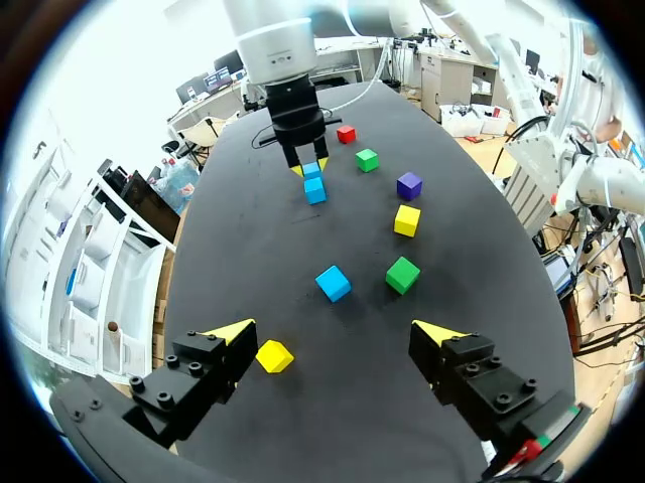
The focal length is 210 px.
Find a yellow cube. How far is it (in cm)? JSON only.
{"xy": [406, 221], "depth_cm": 27.7}
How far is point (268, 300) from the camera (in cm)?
29.1
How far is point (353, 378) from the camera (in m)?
0.217
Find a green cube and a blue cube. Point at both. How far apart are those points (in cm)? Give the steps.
Green cube: at (401, 276), depth ≈ 24.2 cm
Blue cube: at (335, 284), depth ≈ 25.4 cm
Offset across the image ≈ 8.0 cm
Depth offset = 25.4 - 24.2 = 1.2 cm
Distance = √(offset across the image² + depth offset²) = √(8.0² + 1.2²) = 8.1 cm
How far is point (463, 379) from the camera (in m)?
0.049
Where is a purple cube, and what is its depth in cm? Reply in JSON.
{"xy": [408, 185], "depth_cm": 30.8}
